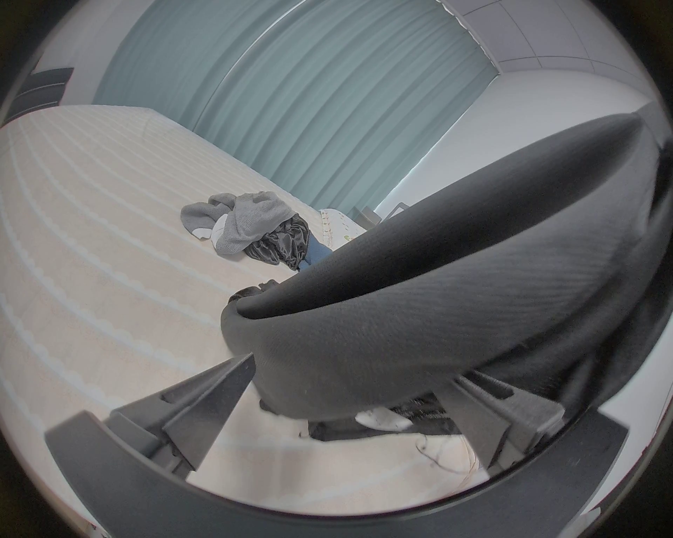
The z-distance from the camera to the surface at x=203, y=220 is 352 mm.
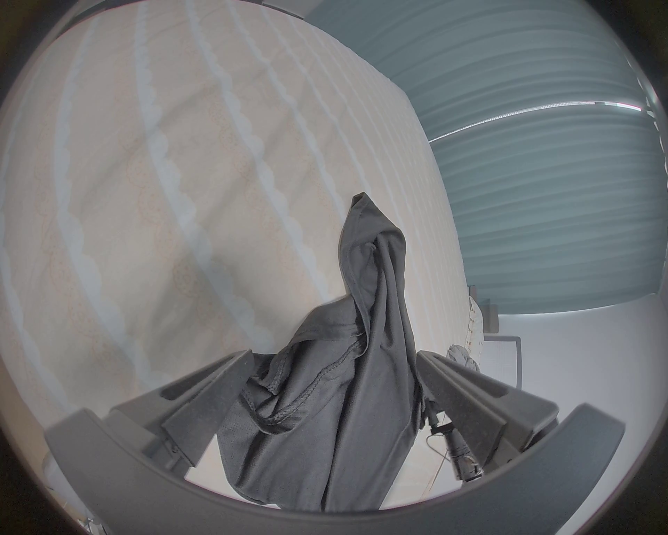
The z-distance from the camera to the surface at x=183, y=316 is 93 mm.
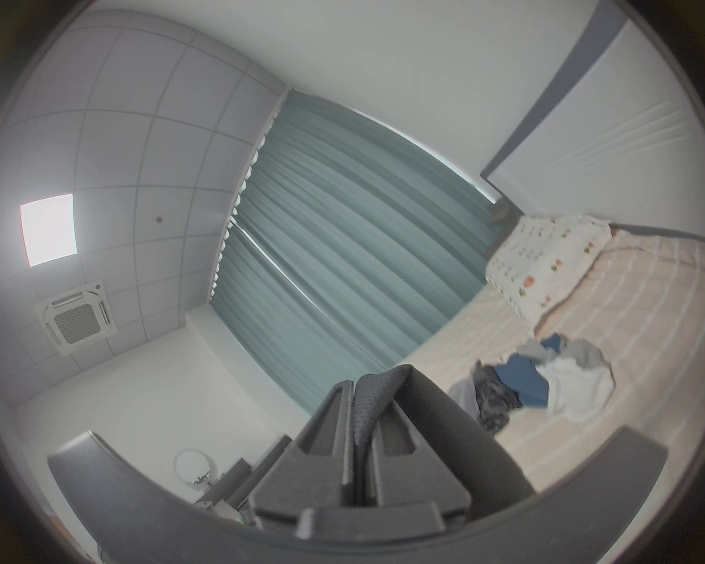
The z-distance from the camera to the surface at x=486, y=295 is 952 mm.
